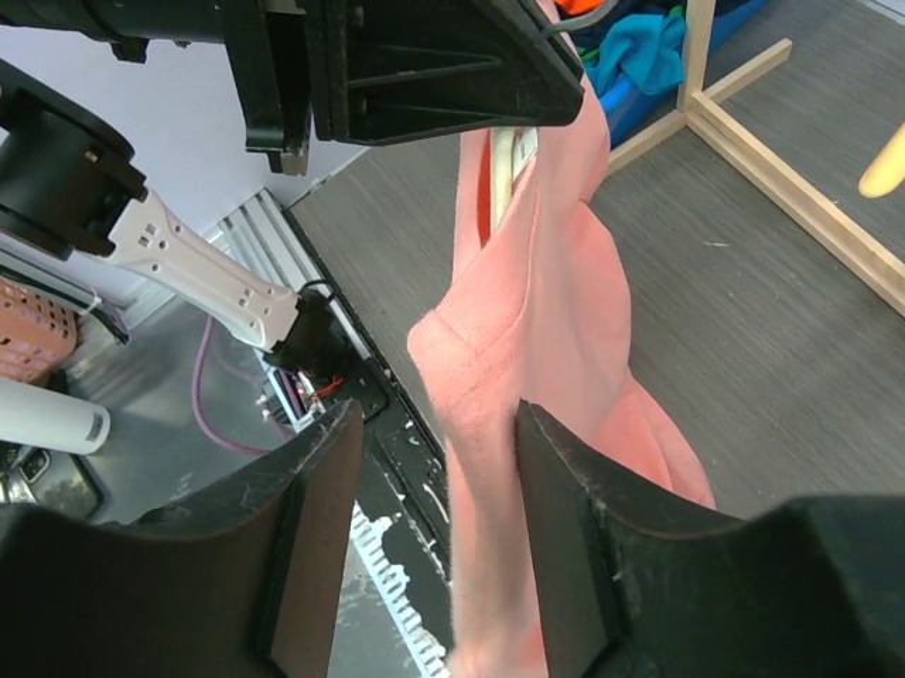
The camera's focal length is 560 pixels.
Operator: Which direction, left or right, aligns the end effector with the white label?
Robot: To center on the white label, the arm must translate right.
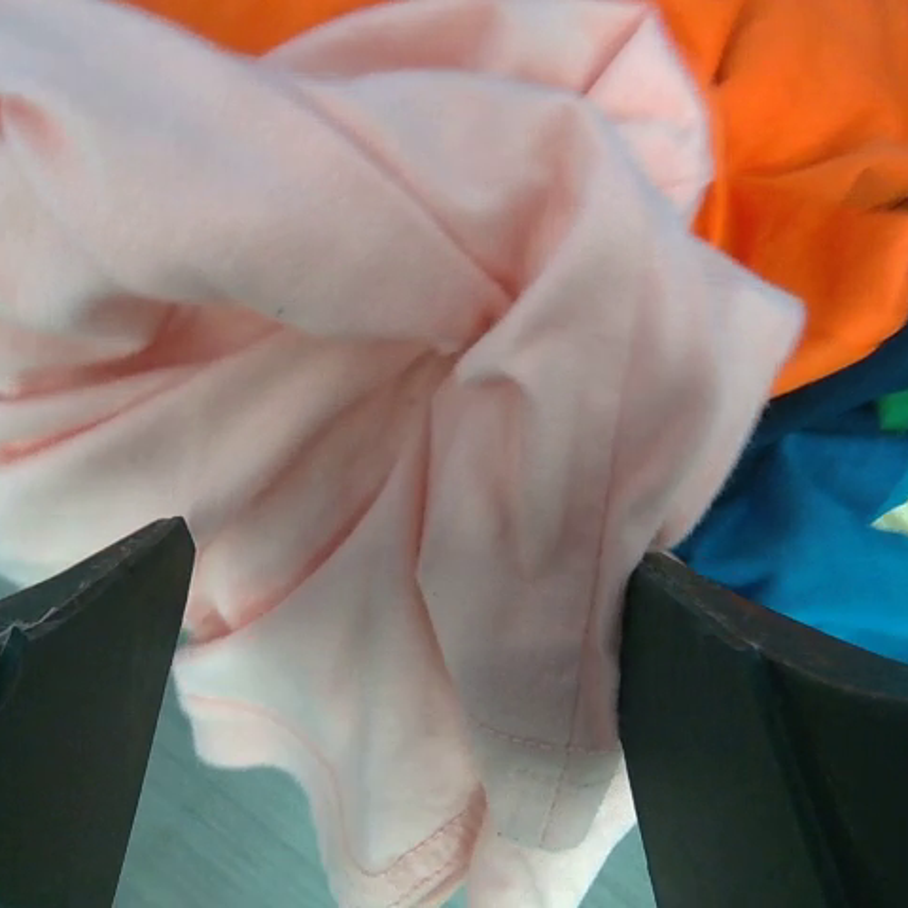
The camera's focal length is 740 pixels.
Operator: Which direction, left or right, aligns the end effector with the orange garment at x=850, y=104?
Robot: To center on the orange garment at x=850, y=104, the arm must translate right.
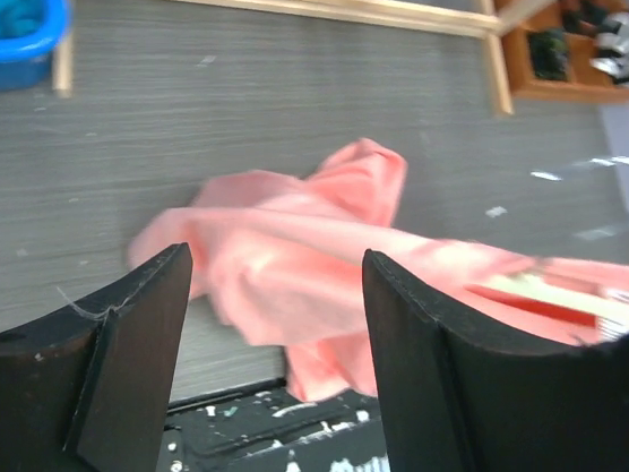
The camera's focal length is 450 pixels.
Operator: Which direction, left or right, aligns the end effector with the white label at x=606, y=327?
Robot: To center on the white label at x=606, y=327, the arm must translate right.
